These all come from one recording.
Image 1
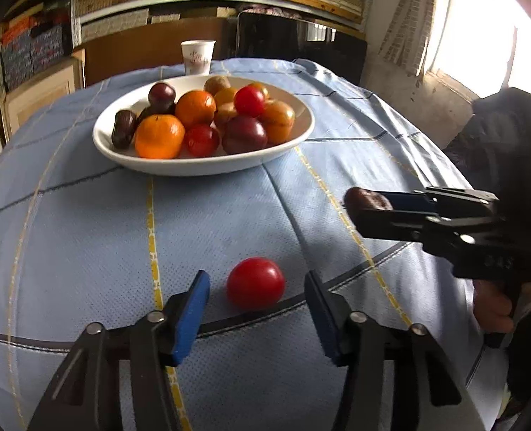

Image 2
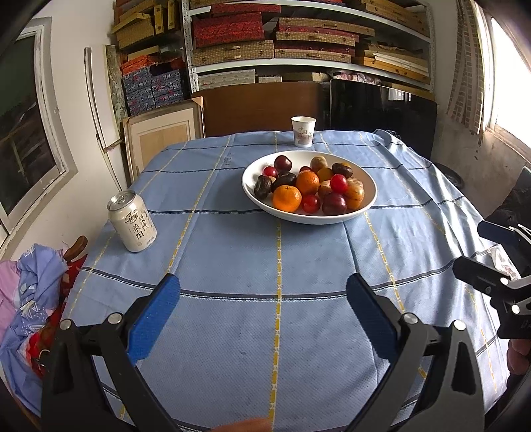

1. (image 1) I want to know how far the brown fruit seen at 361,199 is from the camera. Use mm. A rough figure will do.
135 millimetres
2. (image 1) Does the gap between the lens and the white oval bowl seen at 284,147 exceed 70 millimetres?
yes
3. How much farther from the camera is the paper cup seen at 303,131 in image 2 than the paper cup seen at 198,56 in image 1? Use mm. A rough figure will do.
198 millimetres
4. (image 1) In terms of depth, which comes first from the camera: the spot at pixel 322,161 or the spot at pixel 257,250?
the spot at pixel 257,250
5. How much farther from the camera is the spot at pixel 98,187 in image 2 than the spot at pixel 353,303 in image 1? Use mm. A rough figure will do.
927 millimetres
